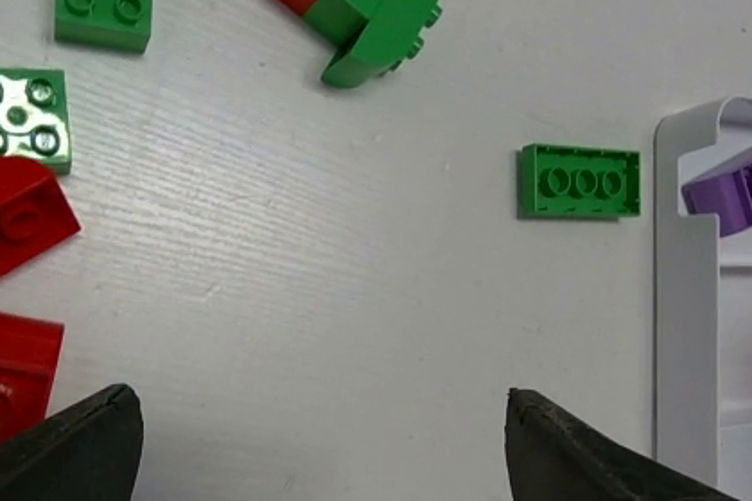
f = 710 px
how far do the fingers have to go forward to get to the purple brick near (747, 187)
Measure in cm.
20.3
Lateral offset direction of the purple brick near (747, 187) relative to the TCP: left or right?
right
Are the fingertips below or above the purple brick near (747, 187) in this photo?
below
